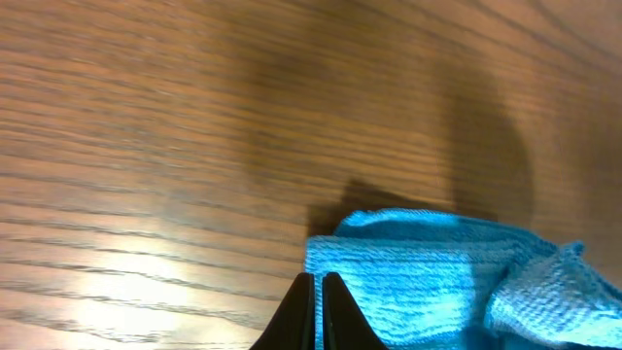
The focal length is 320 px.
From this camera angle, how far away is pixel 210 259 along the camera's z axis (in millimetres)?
173

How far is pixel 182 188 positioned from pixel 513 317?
19.3 cm

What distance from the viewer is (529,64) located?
0.701 ft

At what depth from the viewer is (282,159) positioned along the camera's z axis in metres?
0.178

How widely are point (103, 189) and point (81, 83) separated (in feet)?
0.170

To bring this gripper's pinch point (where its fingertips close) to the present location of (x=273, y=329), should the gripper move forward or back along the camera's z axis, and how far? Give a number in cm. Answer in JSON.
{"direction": "back", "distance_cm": 3.2}

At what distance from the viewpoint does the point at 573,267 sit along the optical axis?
0.518ft

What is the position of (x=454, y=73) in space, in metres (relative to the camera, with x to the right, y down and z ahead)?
(0.089, -0.065, 0.199)

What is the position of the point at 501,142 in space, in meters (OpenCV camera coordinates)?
(0.129, -0.023, 0.214)

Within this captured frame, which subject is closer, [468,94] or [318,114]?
[318,114]

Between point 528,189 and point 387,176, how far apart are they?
0.369 feet

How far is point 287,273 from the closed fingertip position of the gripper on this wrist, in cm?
9.5

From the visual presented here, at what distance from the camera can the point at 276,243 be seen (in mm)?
182

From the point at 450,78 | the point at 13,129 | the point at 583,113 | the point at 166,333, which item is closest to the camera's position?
the point at 13,129

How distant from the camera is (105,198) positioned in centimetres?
15.7

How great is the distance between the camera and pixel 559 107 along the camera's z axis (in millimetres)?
224

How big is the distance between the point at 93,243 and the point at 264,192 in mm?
90

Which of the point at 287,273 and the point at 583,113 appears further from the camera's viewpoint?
the point at 583,113

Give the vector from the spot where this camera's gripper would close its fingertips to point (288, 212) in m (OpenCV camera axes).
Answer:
(-0.014, -0.013, 0.087)

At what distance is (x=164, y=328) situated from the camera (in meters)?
0.171

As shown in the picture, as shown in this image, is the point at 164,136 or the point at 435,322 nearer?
the point at 164,136

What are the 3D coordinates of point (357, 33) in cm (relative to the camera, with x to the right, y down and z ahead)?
(2.5, -8.2, 18.1)

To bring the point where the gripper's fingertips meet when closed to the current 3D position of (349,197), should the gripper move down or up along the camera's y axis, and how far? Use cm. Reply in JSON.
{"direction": "up", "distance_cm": 2.0}

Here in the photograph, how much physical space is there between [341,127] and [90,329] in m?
0.171

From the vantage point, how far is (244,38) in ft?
0.544

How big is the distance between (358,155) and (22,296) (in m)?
0.186

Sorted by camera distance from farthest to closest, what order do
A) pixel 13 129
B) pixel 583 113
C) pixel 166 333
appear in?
pixel 583 113
pixel 166 333
pixel 13 129
